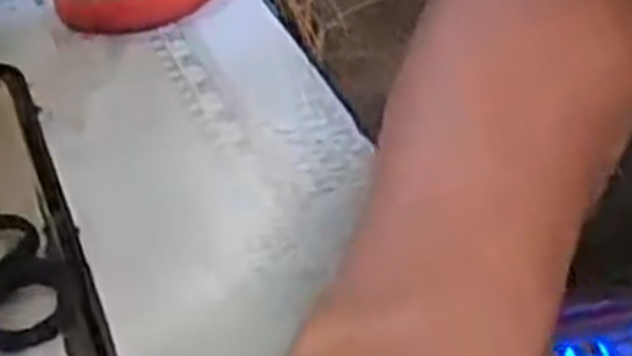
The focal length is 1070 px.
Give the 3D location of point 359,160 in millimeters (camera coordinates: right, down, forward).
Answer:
(16, -7, 410)

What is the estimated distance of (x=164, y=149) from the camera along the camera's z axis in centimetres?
43.0

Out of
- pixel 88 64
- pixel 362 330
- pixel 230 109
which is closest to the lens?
pixel 362 330

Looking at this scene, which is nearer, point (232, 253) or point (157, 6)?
point (232, 253)

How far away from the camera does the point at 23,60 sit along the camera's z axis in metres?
0.495

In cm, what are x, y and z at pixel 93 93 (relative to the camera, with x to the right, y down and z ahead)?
(-9.8, -3.7, 46.5)

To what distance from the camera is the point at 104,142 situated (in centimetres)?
44.1

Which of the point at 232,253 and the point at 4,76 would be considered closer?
the point at 232,253

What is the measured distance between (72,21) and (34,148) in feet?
0.326

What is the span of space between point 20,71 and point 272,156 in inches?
5.86

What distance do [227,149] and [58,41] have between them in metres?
0.142

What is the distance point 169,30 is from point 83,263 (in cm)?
15.8

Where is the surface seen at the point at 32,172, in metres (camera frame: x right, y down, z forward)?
(-0.115, -0.002, 0.427)

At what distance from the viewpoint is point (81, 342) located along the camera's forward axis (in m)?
0.344

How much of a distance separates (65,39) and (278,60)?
0.372 ft

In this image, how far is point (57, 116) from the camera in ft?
1.503

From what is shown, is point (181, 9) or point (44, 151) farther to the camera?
point (181, 9)

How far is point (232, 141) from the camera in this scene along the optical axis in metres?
0.423

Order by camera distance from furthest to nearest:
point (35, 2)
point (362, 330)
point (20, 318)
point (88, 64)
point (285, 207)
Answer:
point (35, 2), point (88, 64), point (285, 207), point (20, 318), point (362, 330)

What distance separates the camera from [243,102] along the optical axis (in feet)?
1.455

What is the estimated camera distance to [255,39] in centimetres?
49.7

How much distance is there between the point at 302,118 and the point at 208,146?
0.040 metres

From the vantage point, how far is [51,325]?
344 mm
